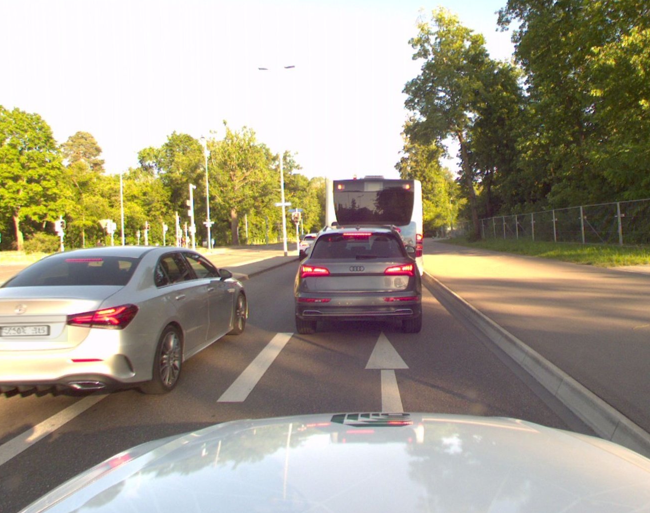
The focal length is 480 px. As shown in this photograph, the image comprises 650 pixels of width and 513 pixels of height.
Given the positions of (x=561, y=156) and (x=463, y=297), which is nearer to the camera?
(x=463, y=297)

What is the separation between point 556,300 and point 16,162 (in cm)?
8057

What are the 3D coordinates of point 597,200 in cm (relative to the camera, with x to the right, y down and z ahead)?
(1341, -269, 2260)

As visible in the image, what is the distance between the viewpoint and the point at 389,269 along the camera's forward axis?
22.0ft

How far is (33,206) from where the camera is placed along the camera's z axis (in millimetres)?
73406

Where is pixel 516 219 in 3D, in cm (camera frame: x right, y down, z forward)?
(1334, -254, 3241)

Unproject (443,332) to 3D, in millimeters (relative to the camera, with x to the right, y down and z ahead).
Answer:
(1786, 1118, 7152)

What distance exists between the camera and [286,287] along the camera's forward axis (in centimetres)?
1387

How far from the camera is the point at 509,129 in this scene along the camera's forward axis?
1471 inches

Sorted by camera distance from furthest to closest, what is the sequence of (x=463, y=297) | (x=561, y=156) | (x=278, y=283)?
(x=561, y=156)
(x=278, y=283)
(x=463, y=297)

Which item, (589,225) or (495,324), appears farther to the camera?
(589,225)

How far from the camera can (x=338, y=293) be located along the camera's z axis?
6.68 m

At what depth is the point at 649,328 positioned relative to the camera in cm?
580

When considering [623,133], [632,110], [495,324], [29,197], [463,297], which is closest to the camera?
[495,324]

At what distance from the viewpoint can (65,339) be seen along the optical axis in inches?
154

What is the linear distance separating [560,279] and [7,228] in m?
89.6

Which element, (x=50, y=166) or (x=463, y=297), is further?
(x=50, y=166)

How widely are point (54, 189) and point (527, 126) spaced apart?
67.0m

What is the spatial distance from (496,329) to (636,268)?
322 inches

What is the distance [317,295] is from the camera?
267 inches

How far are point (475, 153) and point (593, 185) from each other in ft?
67.6

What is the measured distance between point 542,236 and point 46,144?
71.8 metres

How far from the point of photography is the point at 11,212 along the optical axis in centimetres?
7334
